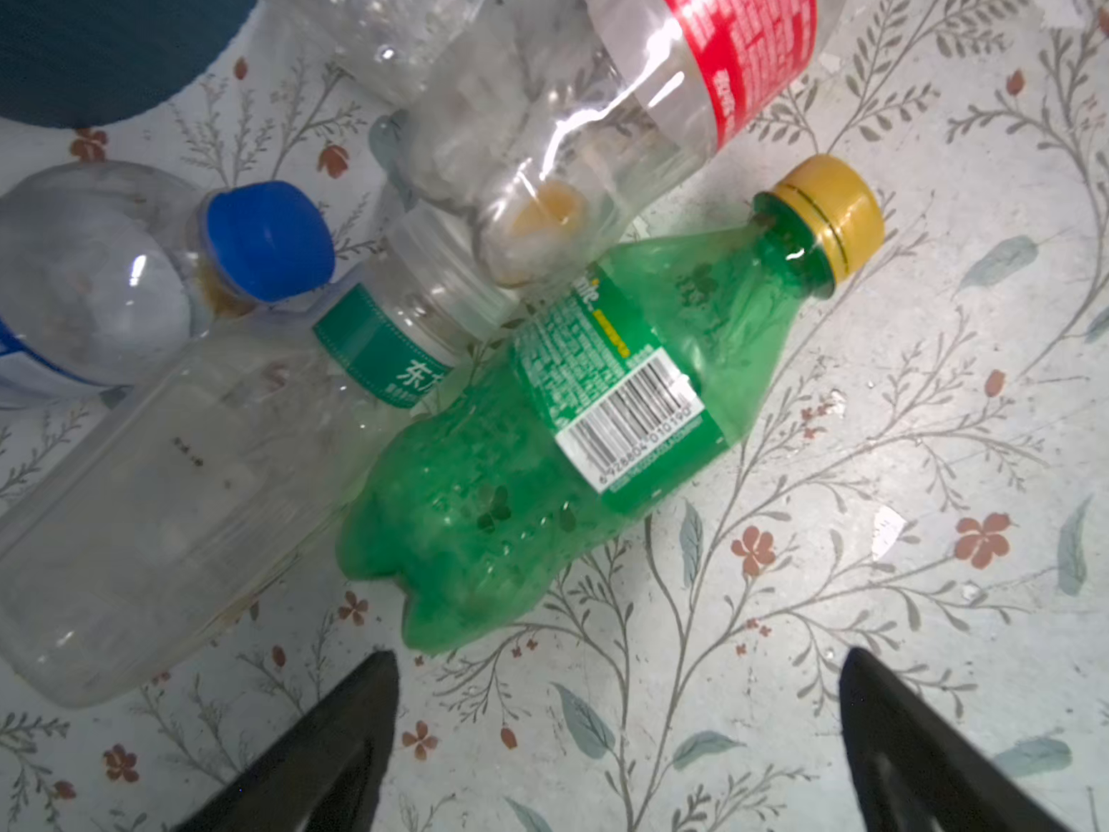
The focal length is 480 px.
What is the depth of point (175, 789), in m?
0.202
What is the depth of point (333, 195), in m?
0.175
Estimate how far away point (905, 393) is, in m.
0.159
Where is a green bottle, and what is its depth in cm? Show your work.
Position in the image: (622, 389)
Endpoints: (400, 581), (863, 182)
Size in pixels = sqrt((863 - 400)^2 + (581 - 182)^2) = 611 px
True size ≈ 14.5 cm
Distance from the camera = focal length * true size / size in pixels = 480 * 14.5 / 611 = 11.4 cm
